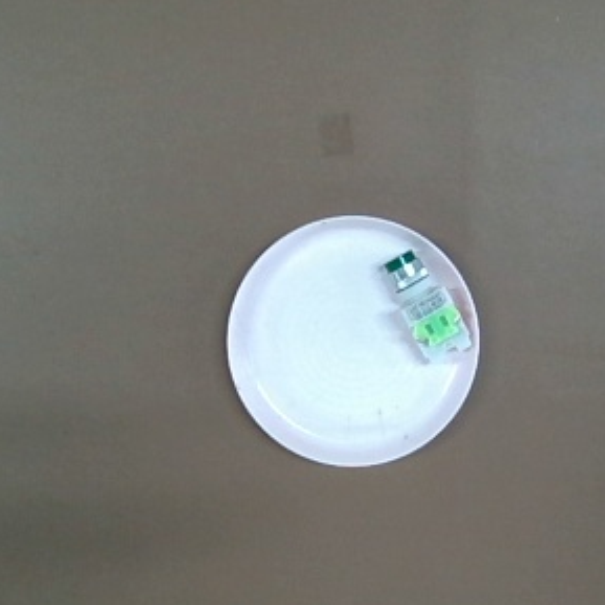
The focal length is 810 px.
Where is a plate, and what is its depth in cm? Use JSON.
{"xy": [333, 377], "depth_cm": 61.3}
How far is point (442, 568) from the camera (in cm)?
63.5
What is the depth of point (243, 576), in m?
0.629
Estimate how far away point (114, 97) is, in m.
0.585
